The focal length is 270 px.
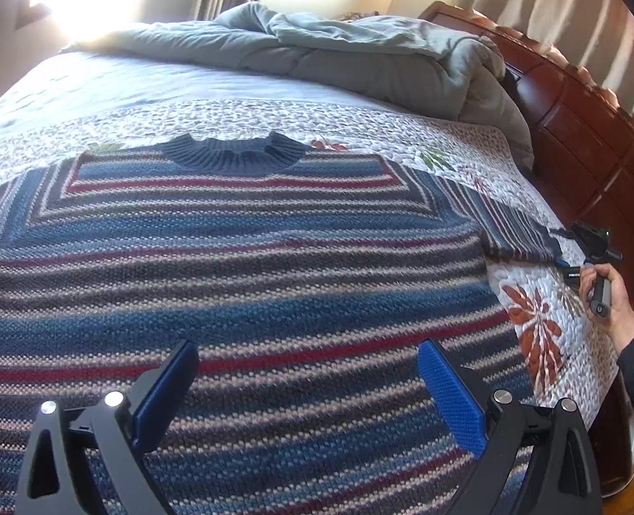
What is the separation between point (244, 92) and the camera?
1.639 feet

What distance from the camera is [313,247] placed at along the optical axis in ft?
0.75

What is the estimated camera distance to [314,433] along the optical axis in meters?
0.14

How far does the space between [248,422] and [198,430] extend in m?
0.03

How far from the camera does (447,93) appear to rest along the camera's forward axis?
0.59 m

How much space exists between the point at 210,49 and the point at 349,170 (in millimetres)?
640

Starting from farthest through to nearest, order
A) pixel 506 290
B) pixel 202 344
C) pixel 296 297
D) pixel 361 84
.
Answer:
pixel 361 84
pixel 506 290
pixel 296 297
pixel 202 344

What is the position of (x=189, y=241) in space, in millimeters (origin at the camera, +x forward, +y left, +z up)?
(201, 102, 13)

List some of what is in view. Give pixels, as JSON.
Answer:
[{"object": "bed", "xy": [544, 341]}]

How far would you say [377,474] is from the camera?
5.07 inches

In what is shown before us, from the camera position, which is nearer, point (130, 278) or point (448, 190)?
point (130, 278)

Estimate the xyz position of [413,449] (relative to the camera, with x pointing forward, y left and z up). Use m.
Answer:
(0.143, -0.068, -0.131)

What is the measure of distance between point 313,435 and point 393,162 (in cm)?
36.7

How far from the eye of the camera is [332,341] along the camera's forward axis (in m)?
0.18

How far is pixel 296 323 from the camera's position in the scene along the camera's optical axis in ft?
0.59

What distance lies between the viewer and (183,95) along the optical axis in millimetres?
444

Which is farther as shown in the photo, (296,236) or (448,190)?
(448,190)

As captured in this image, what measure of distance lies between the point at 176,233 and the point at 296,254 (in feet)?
0.34
